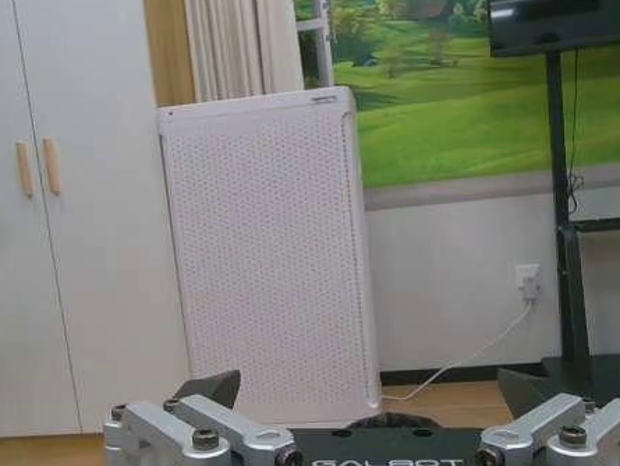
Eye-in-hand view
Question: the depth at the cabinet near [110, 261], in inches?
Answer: about 64.9 in

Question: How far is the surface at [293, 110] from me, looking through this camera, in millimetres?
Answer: about 1499 mm

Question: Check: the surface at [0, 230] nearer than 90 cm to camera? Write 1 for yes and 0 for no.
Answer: 0

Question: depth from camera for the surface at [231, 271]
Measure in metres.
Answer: about 1.562 m

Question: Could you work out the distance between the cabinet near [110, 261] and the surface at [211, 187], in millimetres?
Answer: about 389 mm

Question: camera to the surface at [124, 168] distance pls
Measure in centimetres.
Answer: about 161.6 cm

